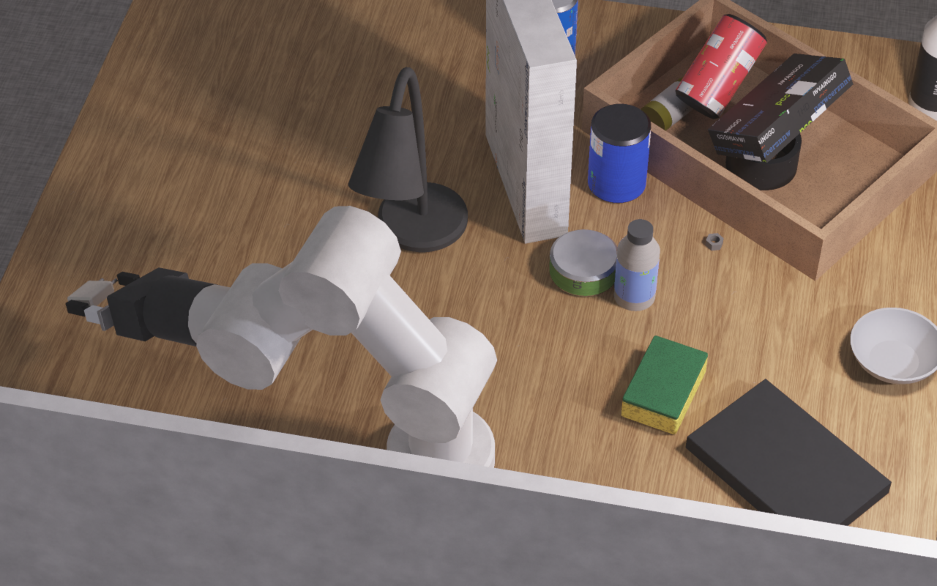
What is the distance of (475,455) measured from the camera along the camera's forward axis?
2.249 m

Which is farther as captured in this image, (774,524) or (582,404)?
(582,404)

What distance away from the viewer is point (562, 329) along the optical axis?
2412 millimetres

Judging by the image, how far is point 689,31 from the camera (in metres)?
2.684

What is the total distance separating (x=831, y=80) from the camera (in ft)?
8.266

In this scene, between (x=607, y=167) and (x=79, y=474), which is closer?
(x=79, y=474)

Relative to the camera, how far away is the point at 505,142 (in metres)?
2.502

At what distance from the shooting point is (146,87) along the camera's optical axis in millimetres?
2687

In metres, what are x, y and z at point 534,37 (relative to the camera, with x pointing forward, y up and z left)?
(2.310, 0.292, -0.076)

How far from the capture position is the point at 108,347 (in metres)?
2.397

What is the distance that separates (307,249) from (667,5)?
6.955 ft

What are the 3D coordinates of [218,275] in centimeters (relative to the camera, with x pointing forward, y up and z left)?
(247.0, 2.1, 30.6)

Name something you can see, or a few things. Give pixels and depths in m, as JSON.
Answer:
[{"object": "nut", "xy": [713, 245], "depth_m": 2.486}, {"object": "bowl", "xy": [895, 345], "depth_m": 2.390}]

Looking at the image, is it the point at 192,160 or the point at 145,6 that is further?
the point at 145,6

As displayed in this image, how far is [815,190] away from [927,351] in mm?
288

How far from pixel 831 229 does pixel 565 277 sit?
32.3 centimetres

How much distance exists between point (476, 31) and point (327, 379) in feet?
2.057

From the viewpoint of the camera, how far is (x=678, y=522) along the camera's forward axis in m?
2.012
